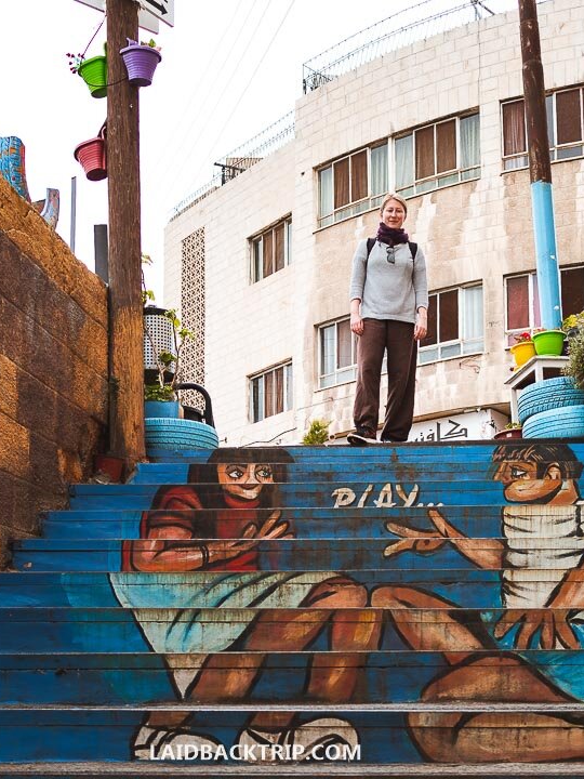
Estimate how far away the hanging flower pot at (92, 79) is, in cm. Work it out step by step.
Opposite edges: (94, 55), (94, 98)
True size ≈ 27.2 cm
Size in the image = 98 - 55 = 43 px
Focal length ≈ 1280 px
Distance from the camera = focal length × true size / size in the image = 1280 × 27.2 / 43 = 809.7 cm
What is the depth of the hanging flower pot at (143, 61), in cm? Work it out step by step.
Opposite edges: (140, 43), (140, 87)
True size ≈ 27.5 cm
Size in the image = 87 - 43 = 44 px
Distance from the camera = focal length × true size / size in the image = 1280 × 27.5 / 44 = 800.0 cm
